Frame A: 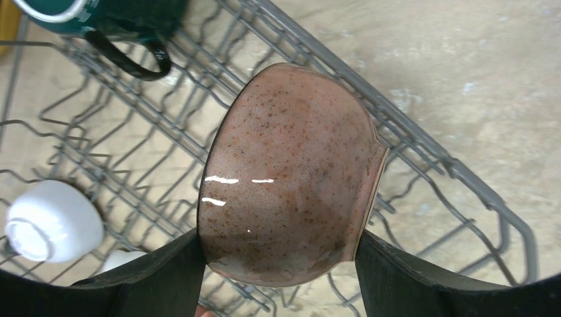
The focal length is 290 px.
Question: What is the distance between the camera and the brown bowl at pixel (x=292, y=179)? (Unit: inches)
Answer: 4.4 in

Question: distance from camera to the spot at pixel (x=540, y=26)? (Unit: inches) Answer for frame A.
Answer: 8.2 in

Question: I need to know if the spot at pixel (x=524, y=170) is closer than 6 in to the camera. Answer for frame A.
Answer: no

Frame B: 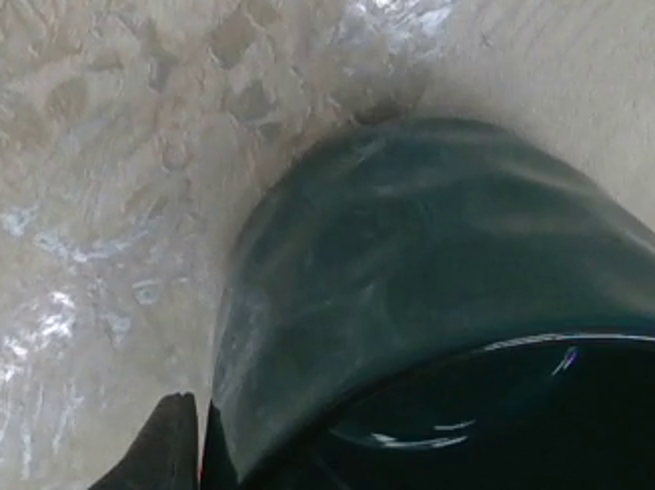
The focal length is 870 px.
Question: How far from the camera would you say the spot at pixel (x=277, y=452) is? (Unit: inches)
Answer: 3.9 in

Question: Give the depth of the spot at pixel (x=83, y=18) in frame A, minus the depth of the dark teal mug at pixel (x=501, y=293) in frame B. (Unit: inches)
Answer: 2.6 in

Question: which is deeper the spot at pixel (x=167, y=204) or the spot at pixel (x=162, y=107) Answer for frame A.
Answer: the spot at pixel (x=167, y=204)

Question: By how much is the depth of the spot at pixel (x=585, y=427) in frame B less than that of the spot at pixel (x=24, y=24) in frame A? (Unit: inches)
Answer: 5.1 in

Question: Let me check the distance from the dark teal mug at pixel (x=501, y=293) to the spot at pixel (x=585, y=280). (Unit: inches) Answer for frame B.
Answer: 0.4 in

